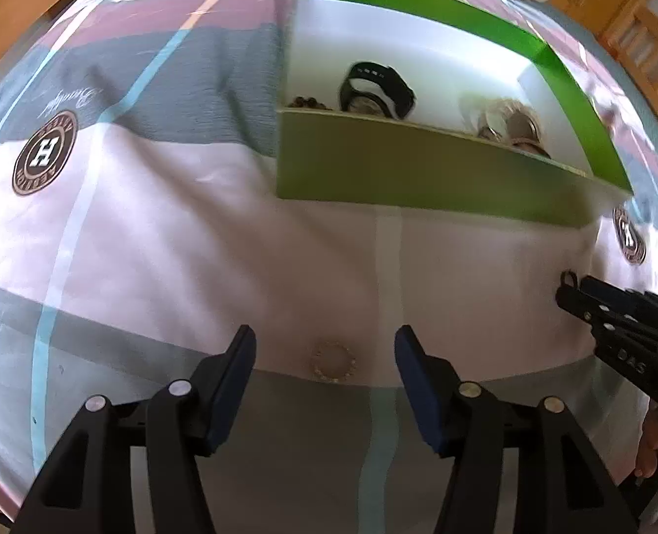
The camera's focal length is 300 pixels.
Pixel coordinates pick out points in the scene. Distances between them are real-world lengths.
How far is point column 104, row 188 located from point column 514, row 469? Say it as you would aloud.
Thirty-three centimetres.
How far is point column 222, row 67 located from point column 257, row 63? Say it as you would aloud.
Three centimetres.
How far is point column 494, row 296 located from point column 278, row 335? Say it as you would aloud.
Fourteen centimetres.
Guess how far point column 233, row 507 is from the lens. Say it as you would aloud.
Twelve centimetres.
